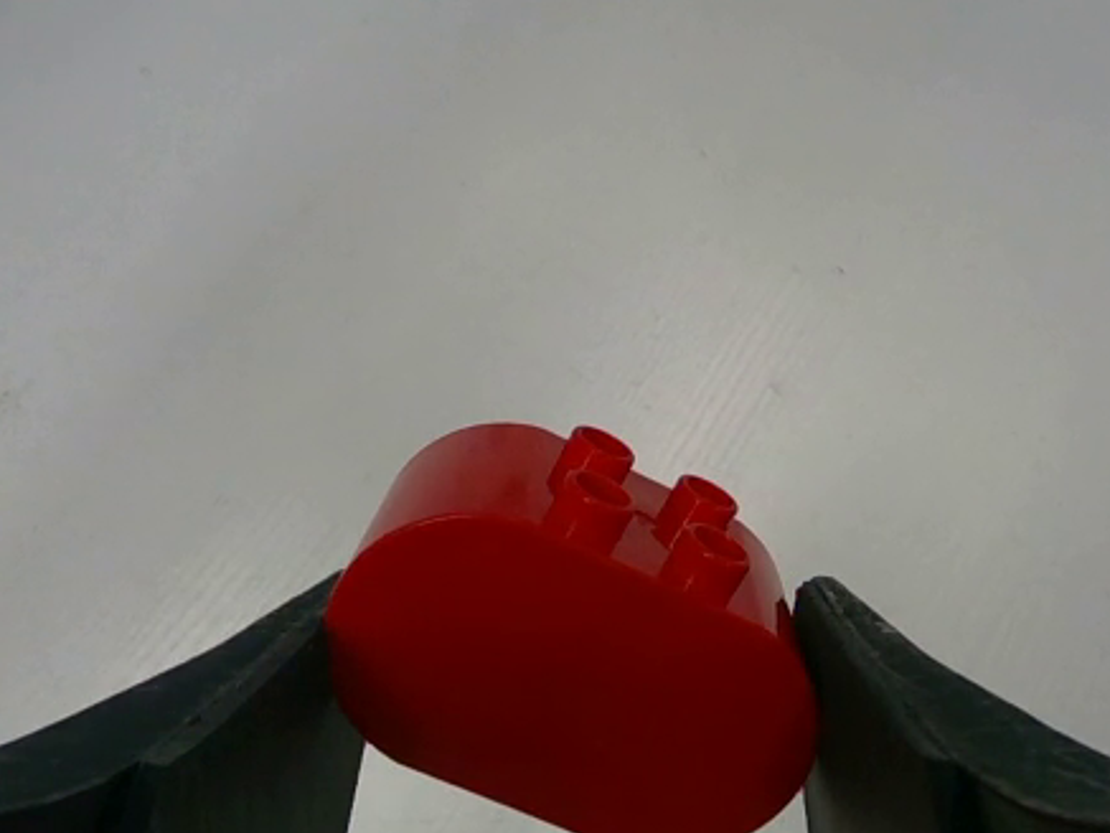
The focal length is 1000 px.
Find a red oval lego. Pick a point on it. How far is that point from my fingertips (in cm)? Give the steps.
Where the fingertips would meet: pixel (575, 598), depth ≈ 14.9 cm
Red oval lego: pixel (575, 666), depth ≈ 11.7 cm
Ahead = object depth − fingertip depth = 11.7 − 14.9 = -3.2 cm
Right of the fingertips ≈ 0.1 cm
Down from the fingertips ≈ 0.5 cm
Total distance = √(ahead² + right² + down²) = √((-3.2)² + 0.1² + 0.5²) = 3.2 cm
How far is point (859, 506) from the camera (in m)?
0.34
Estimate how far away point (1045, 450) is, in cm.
35.1
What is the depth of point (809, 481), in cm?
34.2
